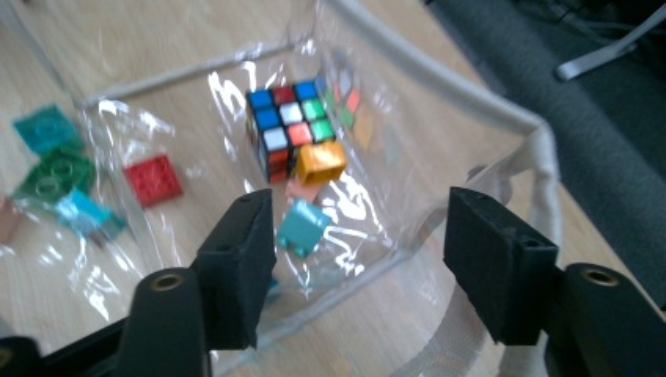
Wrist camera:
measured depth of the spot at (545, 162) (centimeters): 10.4
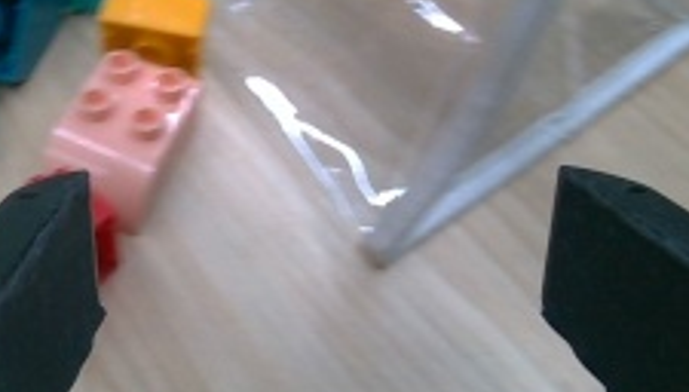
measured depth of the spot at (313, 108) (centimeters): 23.2
